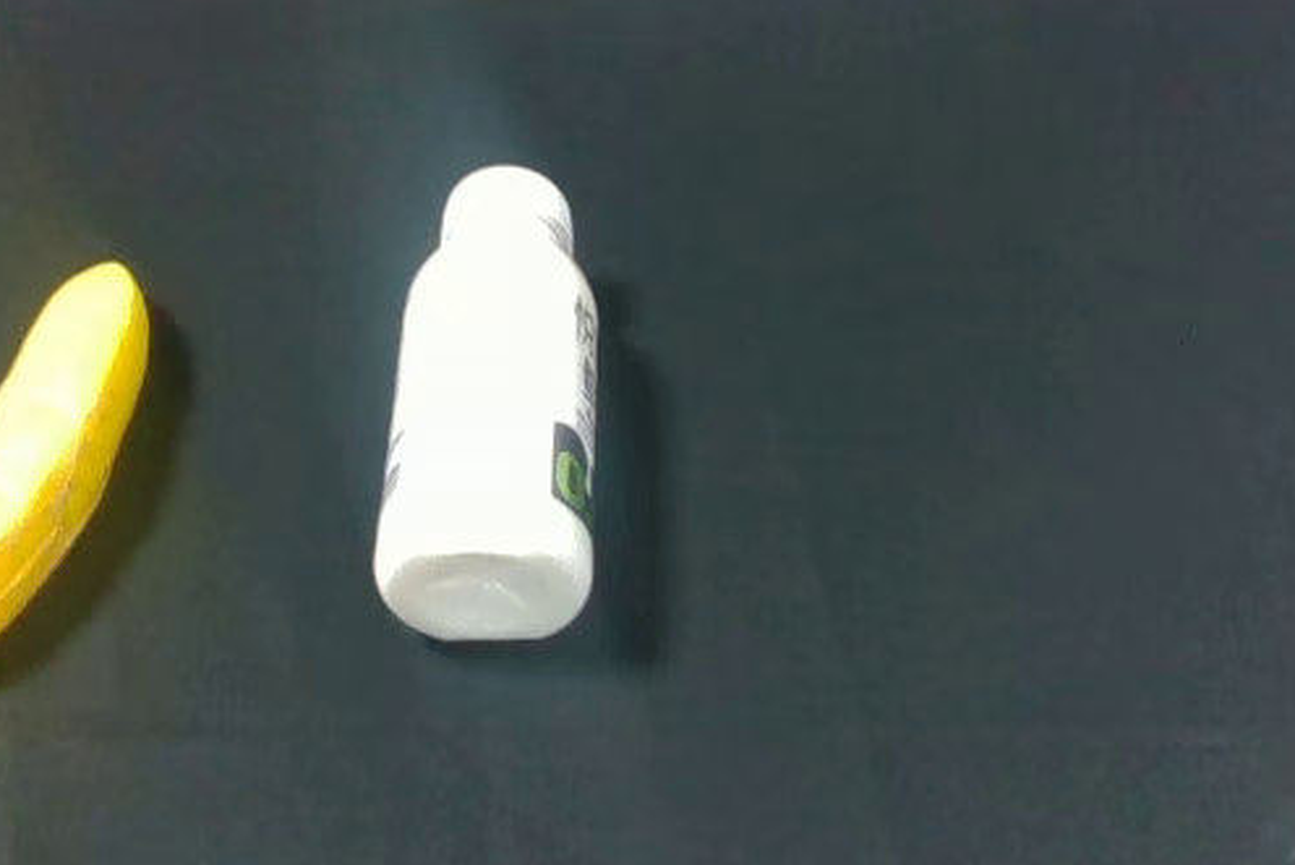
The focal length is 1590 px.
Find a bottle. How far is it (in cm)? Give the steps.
Position in the image: (492, 448)
Opposite edges: (395, 402), (596, 405)
Size in the image = sqrt((596 - 395)^2 + (405 - 402)^2) = 201 px
True size: about 5.6 cm
Depth = focal length * true size / size in the image = 1590 * 5.6 / 201 = 44.3 cm
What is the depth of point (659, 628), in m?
0.45
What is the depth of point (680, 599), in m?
0.46
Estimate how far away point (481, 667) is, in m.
0.44
